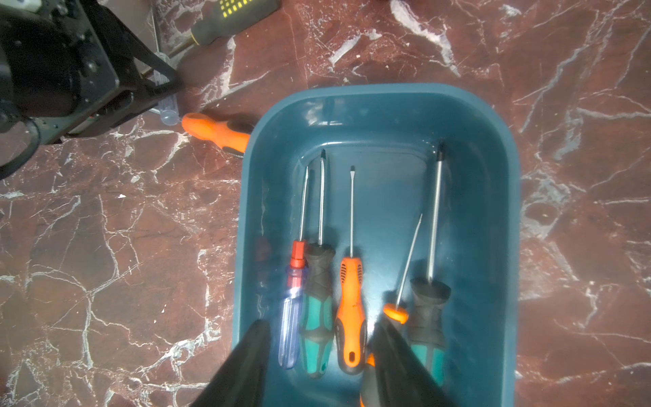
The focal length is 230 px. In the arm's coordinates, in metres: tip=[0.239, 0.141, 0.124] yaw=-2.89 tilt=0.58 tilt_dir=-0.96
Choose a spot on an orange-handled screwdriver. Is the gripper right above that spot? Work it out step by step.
Orange-handled screwdriver: pixel (351, 315)
Going straight down, the gripper lands at: (347, 276)
Offset right in the image ≈ 0.004 m
Offset up in the image ≈ -0.029 m
Image right, in the arm's axes = (cos(yaw), sin(yaw)) = (cos(-2.89), sin(-2.89)) = (-0.969, -0.249)
Image up, in the arm's axes = (-sin(yaw), cos(yaw)) = (0.249, -0.969)
Move = offset right × image right + offset up × image up = 0.004 × (-0.969, -0.249) + (-0.029) × (0.249, -0.969) = (-0.011, 0.027) m
Goal = tip + move = (0.239, 0.141) + (-0.011, 0.027) = (0.228, 0.168) m
Distance to move = √((-0.011)² + 0.027²) = 0.029 m
Lined up (within 0.02 m)? 0.029 ≥ 0.02, so no
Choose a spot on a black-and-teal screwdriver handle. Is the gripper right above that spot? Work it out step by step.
Black-and-teal screwdriver handle: pixel (430, 294)
Going straight down, the gripper lands at: (347, 276)
Offset right in the image ≈ 0.061 m
Offset up in the image ≈ -0.006 m
Image right, in the arm's axes = (cos(yaw), sin(yaw)) = (cos(-2.89), sin(-2.89)) = (-0.969, -0.249)
Image up, in the arm's axes = (-sin(yaw), cos(yaw)) = (0.249, -0.969)
Move = offset right × image right + offset up × image up = 0.061 × (-0.969, -0.249) + (-0.006) × (0.249, -0.969) = (-0.061, -0.009) m
Goal = tip + move = (0.239, 0.141) + (-0.061, -0.009) = (0.178, 0.132) m
Distance to move = √((-0.061)² + (-0.009)²) = 0.062 m
Lined up (within 0.02 m)? 0.062 ≥ 0.02, so no
